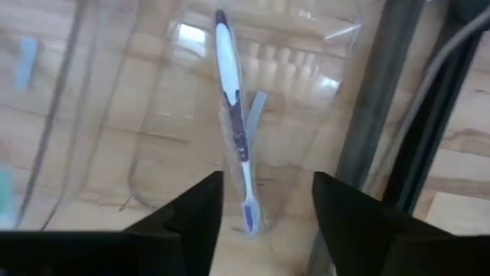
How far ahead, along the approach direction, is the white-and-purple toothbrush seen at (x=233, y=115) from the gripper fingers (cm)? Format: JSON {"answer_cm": 10.4}
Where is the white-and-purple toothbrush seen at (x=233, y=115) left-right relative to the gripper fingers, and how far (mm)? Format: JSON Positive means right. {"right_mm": -21}
